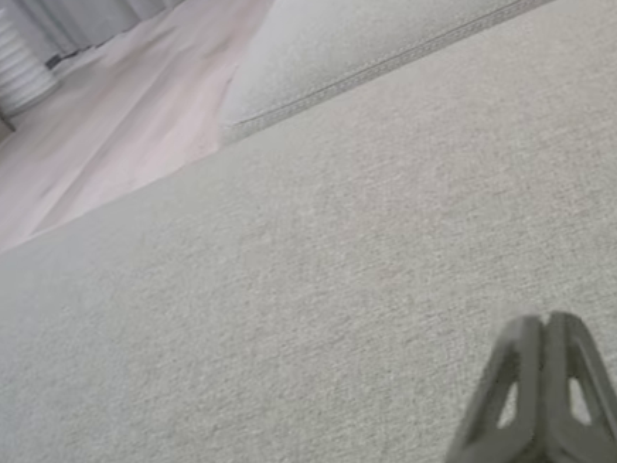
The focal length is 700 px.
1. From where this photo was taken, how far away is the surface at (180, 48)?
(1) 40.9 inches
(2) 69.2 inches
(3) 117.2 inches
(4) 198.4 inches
(3) 117.2 inches
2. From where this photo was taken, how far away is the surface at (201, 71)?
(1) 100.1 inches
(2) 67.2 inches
(1) 100.1 inches
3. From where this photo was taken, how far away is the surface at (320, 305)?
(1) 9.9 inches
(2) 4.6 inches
(1) 9.9 inches
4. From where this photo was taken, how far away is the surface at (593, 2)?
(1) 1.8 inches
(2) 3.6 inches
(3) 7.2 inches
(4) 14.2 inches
(4) 14.2 inches
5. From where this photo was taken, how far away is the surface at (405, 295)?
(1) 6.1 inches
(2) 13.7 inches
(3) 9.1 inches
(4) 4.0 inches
(3) 9.1 inches
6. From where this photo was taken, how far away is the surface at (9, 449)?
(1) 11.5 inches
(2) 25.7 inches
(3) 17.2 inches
(1) 11.5 inches
